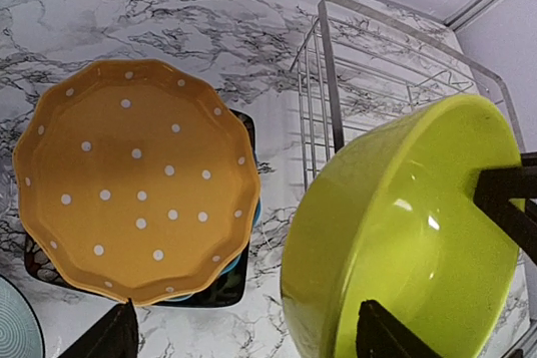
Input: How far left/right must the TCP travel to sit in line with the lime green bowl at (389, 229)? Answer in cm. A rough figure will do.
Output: Right by 6 cm.
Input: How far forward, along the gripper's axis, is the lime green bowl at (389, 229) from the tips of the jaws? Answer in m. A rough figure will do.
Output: 0.04 m.
